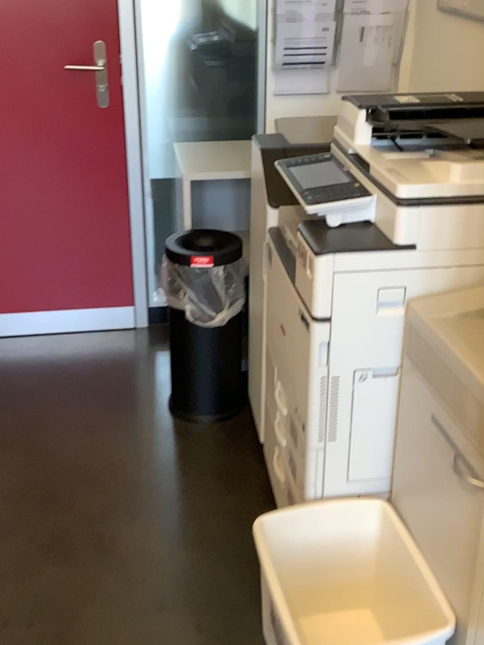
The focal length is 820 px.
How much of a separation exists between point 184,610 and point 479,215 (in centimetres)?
116

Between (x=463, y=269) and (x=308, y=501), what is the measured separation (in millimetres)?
661

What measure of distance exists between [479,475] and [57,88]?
2170mm

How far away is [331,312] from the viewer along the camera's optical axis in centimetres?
174

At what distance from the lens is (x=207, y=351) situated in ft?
8.75

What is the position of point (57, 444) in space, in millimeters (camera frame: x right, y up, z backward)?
(-586, -383, -2663)

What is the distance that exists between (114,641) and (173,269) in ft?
3.80

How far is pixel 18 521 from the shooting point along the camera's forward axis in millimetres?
2330

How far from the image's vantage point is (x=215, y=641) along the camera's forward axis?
6.44 feet

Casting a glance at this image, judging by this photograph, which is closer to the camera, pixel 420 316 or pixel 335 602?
pixel 420 316

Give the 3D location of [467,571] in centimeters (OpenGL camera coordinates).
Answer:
(42, -46, -156)

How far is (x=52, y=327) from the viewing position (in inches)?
132

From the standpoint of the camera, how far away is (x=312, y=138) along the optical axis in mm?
2259

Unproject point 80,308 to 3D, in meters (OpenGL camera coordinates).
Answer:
(-0.66, 0.06, -3.37)

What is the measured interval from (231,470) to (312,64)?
4.93 ft

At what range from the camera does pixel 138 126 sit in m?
3.10

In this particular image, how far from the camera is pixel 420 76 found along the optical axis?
2893 millimetres

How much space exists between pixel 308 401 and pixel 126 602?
696 millimetres

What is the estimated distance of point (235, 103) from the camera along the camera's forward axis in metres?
3.18
